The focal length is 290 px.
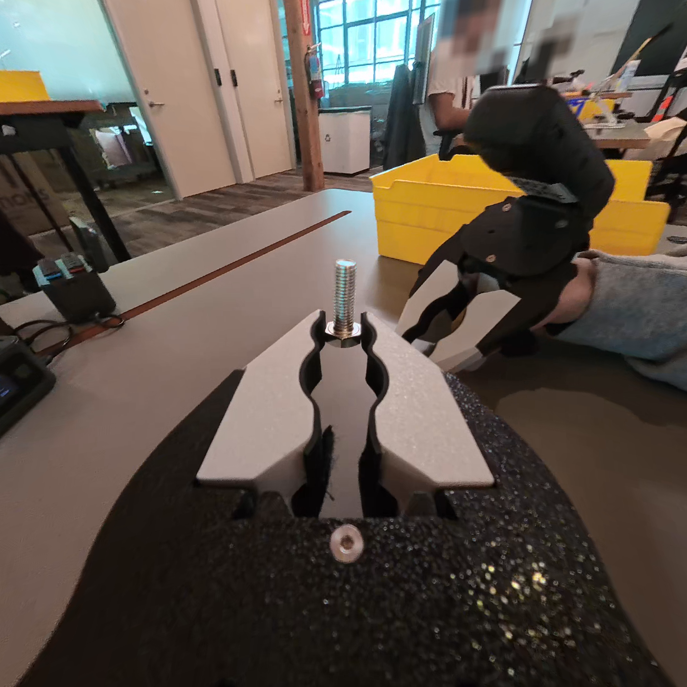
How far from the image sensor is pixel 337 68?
4.848 metres

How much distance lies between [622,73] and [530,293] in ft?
13.509

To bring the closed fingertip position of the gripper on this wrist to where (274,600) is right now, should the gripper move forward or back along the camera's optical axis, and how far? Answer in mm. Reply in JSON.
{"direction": "back", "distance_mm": 109}

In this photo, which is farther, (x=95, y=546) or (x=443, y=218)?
(x=443, y=218)

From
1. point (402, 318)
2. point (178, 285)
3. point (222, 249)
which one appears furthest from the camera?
point (222, 249)

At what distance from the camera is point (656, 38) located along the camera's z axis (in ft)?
9.978

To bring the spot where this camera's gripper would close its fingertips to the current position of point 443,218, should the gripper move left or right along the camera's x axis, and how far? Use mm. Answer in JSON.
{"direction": "right", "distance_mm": 116}

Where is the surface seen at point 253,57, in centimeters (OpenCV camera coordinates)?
(-115.4, -368.0, 371.2)

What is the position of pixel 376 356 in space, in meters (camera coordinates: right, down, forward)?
(0.012, 0.004, 0.102)

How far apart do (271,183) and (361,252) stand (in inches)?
169.87

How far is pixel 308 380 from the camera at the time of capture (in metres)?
0.099

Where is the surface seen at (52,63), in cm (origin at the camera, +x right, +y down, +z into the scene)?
(-246.4, -237.0, 244.3)

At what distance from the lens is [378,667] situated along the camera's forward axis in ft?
0.124

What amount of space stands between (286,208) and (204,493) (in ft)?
2.252

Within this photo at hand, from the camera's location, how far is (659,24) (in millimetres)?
3130

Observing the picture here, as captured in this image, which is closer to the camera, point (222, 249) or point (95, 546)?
point (95, 546)

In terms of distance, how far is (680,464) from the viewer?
173 mm

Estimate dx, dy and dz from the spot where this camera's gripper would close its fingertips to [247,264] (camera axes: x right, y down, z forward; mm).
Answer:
(-141, -100, 271)

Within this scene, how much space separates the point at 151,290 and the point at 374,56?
625.2 centimetres

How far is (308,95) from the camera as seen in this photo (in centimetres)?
295.3

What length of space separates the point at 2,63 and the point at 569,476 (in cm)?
410.4

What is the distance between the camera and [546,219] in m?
0.185

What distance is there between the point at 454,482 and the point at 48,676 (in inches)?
2.79

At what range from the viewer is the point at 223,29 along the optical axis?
332.0 cm

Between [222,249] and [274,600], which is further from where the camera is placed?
[222,249]

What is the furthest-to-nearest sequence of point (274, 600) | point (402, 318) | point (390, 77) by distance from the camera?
point (390, 77) → point (402, 318) → point (274, 600)

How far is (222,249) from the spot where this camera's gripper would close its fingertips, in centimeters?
40.2
